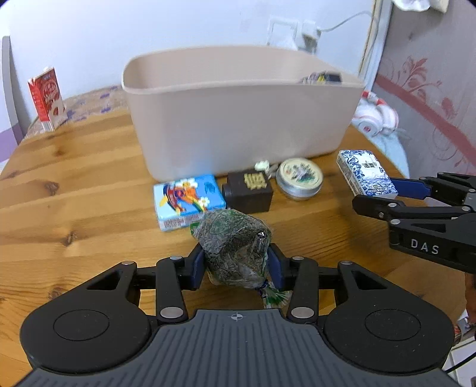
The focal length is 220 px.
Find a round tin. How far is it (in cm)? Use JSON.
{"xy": [299, 178], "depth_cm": 23.8}
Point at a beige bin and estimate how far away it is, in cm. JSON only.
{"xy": [238, 119], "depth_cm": 19.4}
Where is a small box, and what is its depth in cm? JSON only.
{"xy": [248, 190], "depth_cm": 20.6}
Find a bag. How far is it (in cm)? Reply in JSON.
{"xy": [235, 247], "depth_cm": 13.3}
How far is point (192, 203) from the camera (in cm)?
20.1
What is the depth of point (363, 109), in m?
0.483
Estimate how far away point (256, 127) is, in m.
0.210
